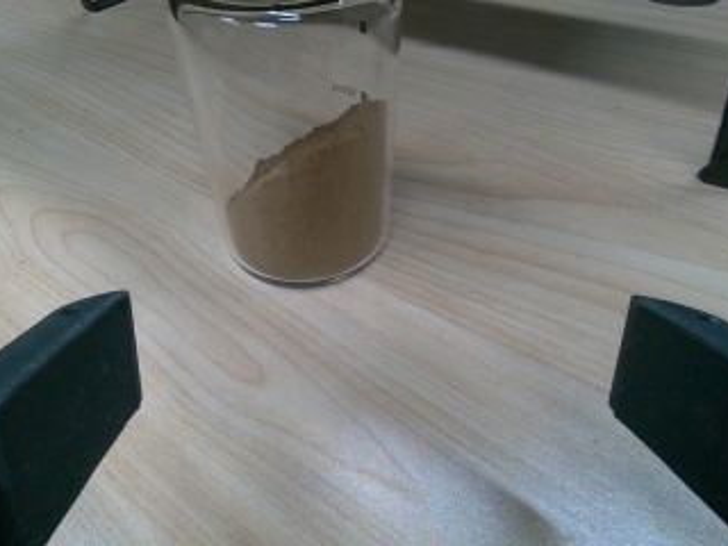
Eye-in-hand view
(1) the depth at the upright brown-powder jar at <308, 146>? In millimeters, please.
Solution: 182 mm
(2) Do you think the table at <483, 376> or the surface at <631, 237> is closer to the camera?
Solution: the table at <483, 376>
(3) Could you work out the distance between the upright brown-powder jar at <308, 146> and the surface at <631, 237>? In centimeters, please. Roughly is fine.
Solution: 17 cm
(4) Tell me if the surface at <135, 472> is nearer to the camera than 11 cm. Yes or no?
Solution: no
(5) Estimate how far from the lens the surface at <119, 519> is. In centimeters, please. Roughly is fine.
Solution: 16 cm
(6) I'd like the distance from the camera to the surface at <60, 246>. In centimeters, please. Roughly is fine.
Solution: 25 cm
